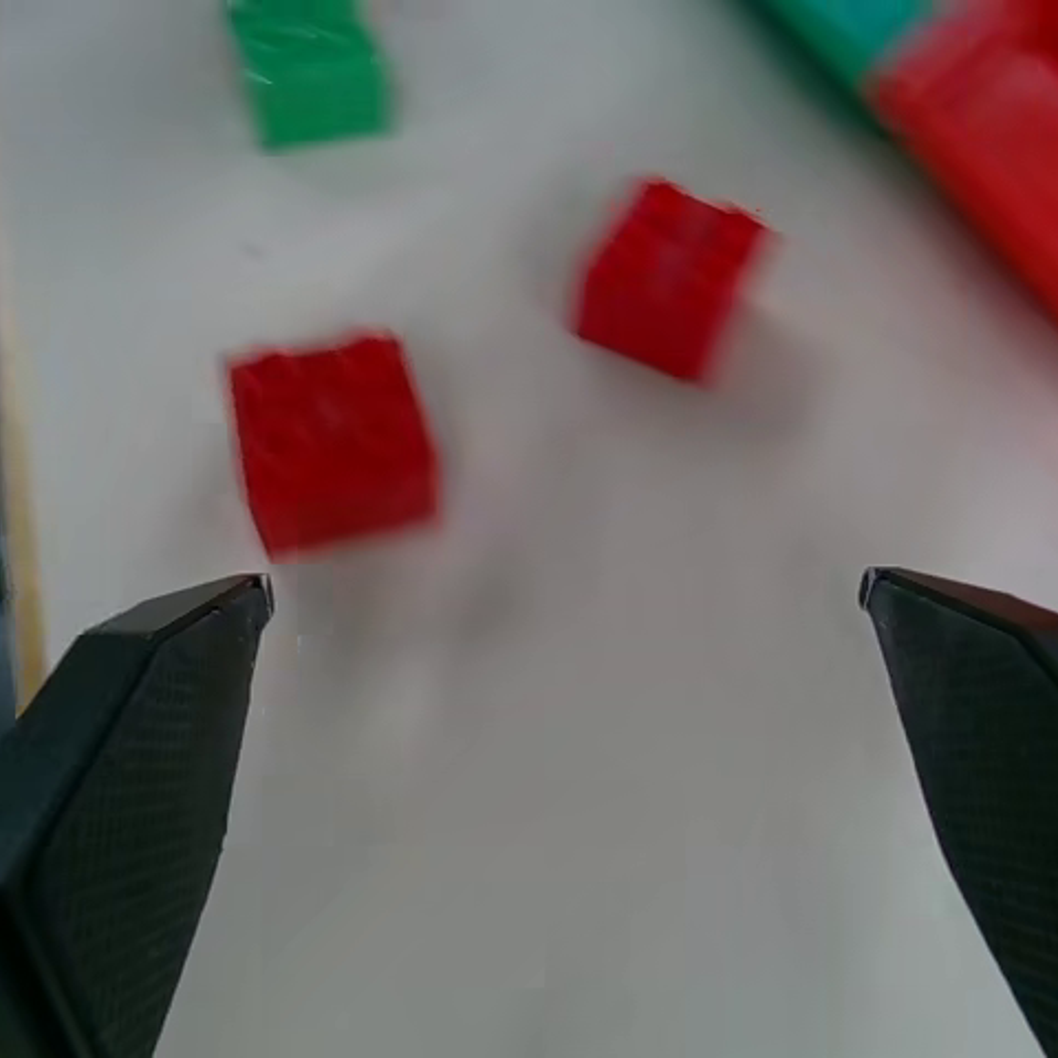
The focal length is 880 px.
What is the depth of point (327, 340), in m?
0.182
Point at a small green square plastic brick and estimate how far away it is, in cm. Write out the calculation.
Position in the image: (311, 65)
Opposite edges: (245, 78), (377, 52)
Size in the image = √((377 − 245)² + (78 − 52)²) = 135 px
Real size ≈ 3.1 cm
Depth = focal length × real size / size in the image = 880 × 3.1 / 135 = 20.2 cm
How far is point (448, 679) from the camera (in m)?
0.147
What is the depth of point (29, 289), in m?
0.184
